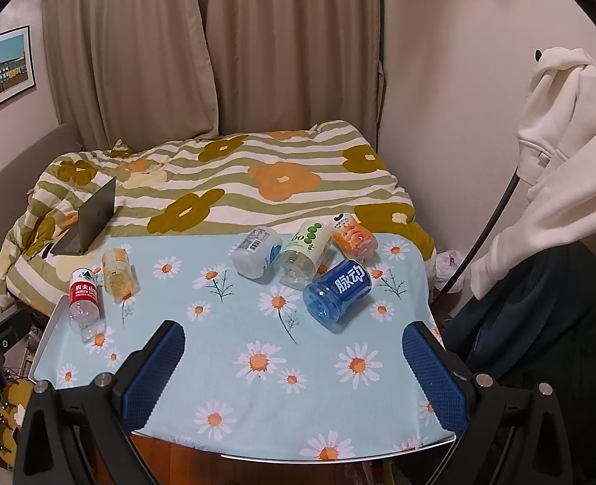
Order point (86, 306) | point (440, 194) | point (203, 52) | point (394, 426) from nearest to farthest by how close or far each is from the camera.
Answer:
point (394, 426) < point (86, 306) < point (440, 194) < point (203, 52)

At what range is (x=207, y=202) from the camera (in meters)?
0.89

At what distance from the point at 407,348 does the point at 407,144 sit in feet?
4.07

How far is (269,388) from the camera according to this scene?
0.980ft

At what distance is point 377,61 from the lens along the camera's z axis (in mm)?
1172

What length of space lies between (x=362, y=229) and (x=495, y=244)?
235 millimetres

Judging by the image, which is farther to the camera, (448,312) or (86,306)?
(448,312)

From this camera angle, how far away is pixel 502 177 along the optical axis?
21.56 inches

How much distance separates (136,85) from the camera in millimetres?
1187

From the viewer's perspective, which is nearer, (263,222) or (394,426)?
(394,426)

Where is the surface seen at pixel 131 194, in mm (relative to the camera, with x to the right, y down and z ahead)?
(-762, -228, 997)

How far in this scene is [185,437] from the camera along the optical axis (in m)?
0.24

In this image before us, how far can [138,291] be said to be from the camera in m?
0.41

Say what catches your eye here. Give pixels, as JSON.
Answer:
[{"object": "white hoodie", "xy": [565, 165]}]

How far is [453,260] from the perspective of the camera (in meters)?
0.79

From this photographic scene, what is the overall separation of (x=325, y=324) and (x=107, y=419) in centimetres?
34.4

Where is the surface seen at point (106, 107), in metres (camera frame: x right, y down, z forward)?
(-1.301, -0.938, 1.231)

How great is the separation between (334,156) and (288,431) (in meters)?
1.13
